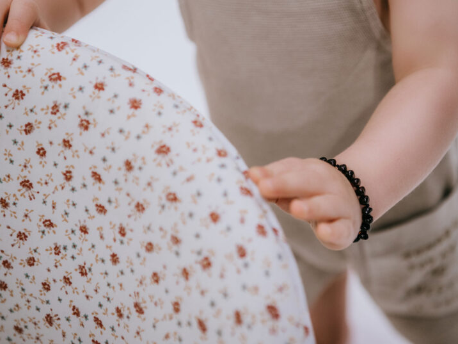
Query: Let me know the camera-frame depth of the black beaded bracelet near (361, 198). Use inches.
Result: Roughly 14.1in
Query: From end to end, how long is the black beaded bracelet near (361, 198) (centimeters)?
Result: Roughly 4.4cm
